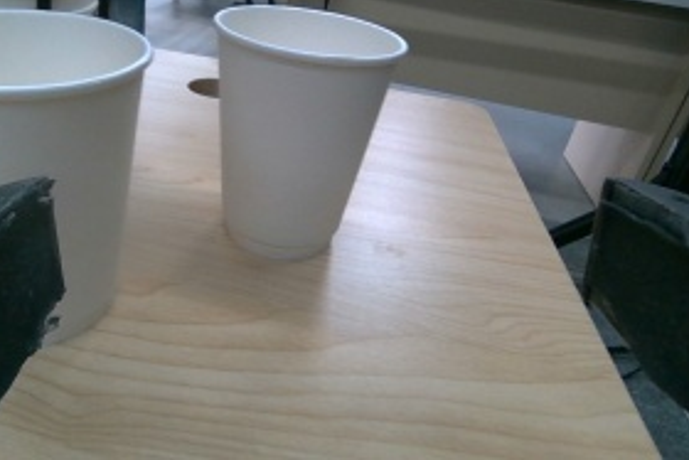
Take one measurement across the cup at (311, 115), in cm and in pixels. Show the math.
Physical span ~ 12.7 cm
Endpoints: (311, 11), (311, 254)
Span in pixels = 254 - 11 = 243 px
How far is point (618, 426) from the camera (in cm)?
20.5
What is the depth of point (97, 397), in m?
0.186
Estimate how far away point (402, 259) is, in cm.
28.4
